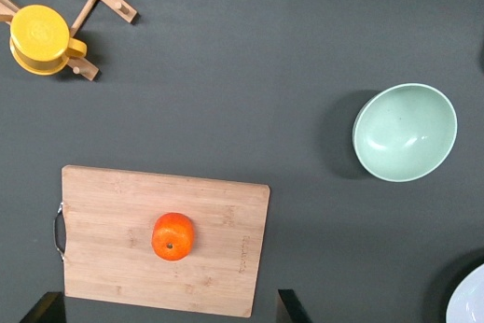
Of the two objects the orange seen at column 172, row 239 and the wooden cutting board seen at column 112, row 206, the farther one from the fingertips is the wooden cutting board.
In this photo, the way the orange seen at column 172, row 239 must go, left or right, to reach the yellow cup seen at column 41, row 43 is left.
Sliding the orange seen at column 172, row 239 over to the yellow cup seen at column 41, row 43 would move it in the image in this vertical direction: up.
